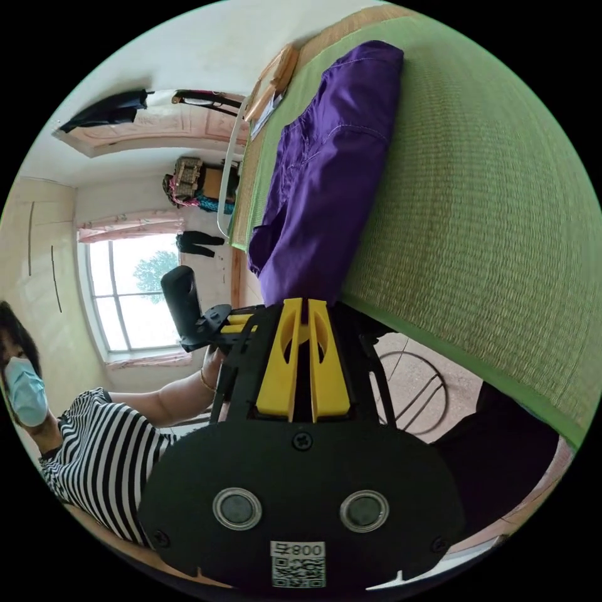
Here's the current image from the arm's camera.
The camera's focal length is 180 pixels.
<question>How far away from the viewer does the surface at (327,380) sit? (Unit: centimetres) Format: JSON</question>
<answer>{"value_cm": 7.0}</answer>
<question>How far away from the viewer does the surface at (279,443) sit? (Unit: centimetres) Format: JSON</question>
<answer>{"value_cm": 4.4}</answer>
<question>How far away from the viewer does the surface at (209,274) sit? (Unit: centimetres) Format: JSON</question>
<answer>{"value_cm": 269.1}</answer>
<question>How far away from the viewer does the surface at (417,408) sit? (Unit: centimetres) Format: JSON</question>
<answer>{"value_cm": 59.4}</answer>
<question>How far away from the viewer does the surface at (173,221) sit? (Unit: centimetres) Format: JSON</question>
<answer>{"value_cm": 198.6}</answer>
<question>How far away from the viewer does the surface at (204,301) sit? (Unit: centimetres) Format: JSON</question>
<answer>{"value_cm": 280.9}</answer>
